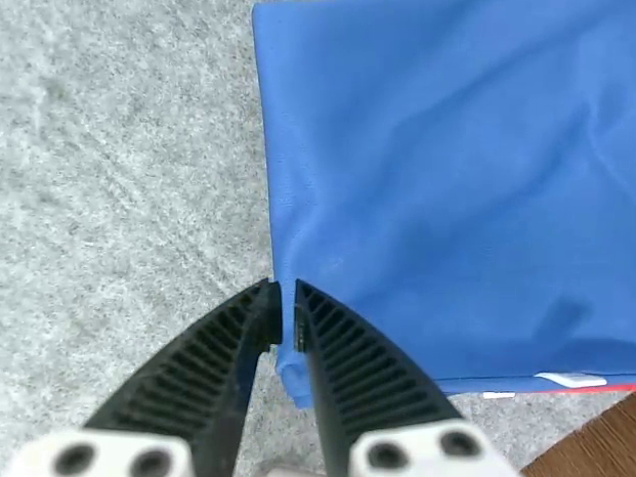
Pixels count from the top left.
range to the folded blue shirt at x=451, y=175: 16.9 cm
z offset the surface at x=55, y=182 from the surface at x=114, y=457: 12.9 cm
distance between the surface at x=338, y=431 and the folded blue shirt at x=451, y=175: 11.1 cm
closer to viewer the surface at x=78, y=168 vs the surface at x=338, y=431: the surface at x=338, y=431
